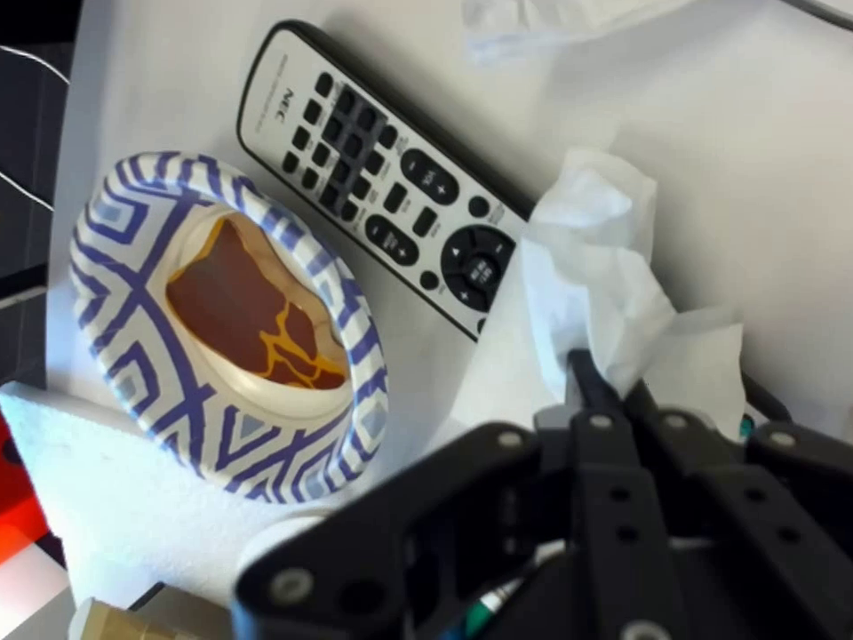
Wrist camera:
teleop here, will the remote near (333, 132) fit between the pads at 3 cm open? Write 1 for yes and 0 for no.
0

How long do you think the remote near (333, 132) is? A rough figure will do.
10 cm

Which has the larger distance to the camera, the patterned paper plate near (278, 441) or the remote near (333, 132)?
the patterned paper plate

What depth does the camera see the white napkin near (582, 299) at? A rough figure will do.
16 cm

